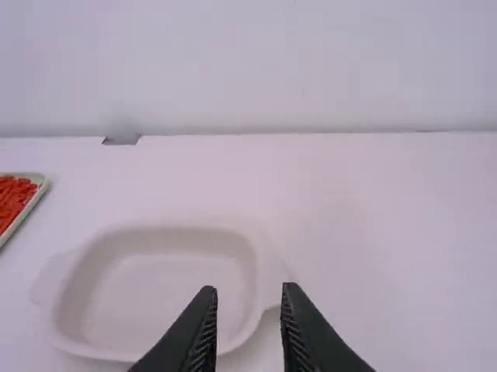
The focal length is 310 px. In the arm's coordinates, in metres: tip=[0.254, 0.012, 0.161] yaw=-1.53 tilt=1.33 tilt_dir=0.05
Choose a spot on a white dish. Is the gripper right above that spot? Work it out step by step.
White dish: pixel (147, 235)
Going straight down, the gripper lands: below the image
Error right in the image ~ -0.119 m
Error up in the image ~ 0.177 m
Image right, in the arm's axes = (cos(yaw), sin(yaw)) = (cos(-1.53), sin(-1.53)) = (0.041, -0.999)
Image up, in the arm's axes = (-sin(yaw), cos(yaw)) = (0.999, 0.041)
Move = error right * image right + error up * image up = -0.119 * (0.041, -0.999) + 0.177 * (0.999, 0.041) = (0.172, 0.126) m
Target = tip + move = (0.254, 0.012) + (0.172, 0.126) = (0.426, 0.138) m
Length of the move = sqrt(0.172**2 + 0.126**2) = 0.213 m
Lined up (within 0.02 m)? 0.213 >= 0.02, so no
